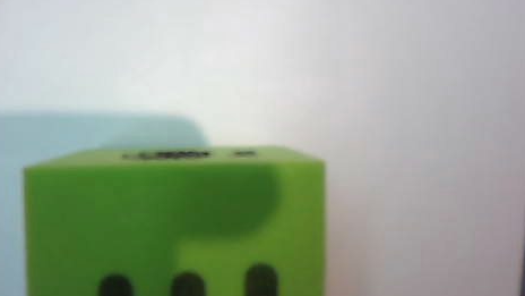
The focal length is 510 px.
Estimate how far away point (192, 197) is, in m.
0.09
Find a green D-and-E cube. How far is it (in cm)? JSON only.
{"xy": [174, 261], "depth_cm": 8.6}
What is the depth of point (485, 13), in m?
0.15
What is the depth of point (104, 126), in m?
0.14
